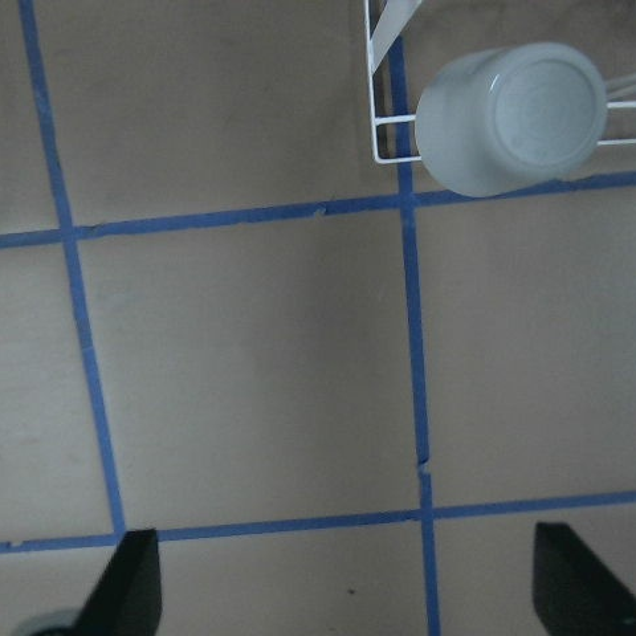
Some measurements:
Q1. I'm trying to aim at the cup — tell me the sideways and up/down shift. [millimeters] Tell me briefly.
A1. About 77 mm right and 133 mm up.

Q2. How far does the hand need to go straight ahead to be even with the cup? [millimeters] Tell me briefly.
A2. 108 mm in the pointing direction.

